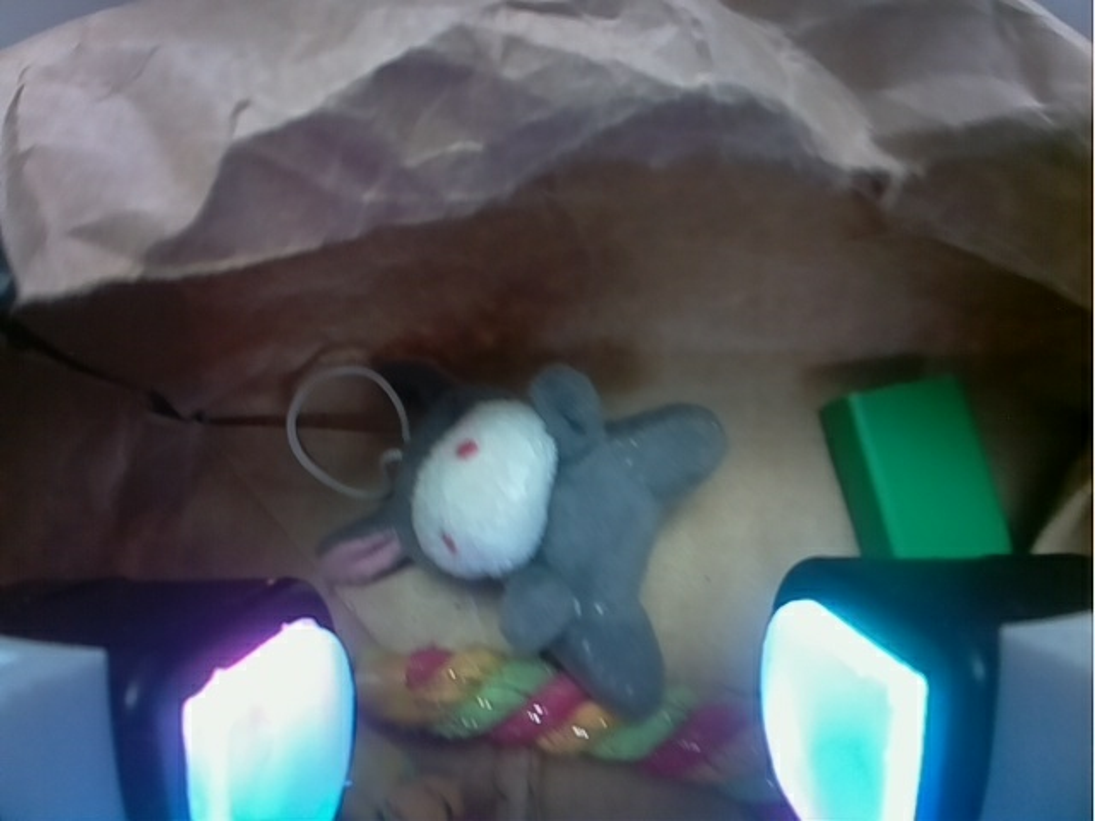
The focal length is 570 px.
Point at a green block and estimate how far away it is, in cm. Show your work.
Position in the image: (914, 467)
Edge pixels: (843, 499), (985, 456)
Span in pixels = sqrt((985 - 843)**2 + (499 - 456)**2) = 148 px
True span ~ 3.3 cm
Distance from the camera = focal length * true span / span in pixels = 570 * 3.3 / 148 = 12.7 cm
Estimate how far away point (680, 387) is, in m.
0.142
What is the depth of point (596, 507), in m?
0.107
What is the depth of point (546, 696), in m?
0.108
